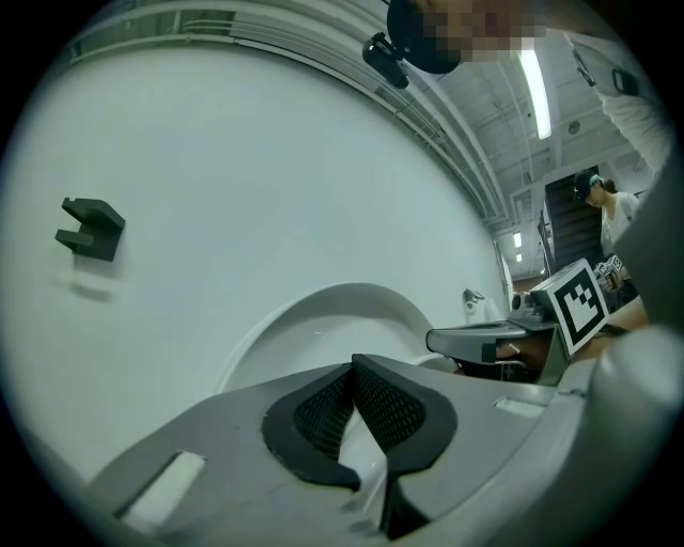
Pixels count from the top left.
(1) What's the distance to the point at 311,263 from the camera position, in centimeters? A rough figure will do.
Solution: Maybe 39 cm.
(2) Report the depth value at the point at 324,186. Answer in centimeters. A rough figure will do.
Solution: I'd estimate 47 cm.
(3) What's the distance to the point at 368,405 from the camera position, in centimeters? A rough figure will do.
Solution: Close to 8 cm.
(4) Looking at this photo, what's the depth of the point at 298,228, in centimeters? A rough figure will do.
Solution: It's about 39 cm away.
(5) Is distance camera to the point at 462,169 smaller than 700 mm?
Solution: no
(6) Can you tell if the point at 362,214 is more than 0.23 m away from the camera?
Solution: yes
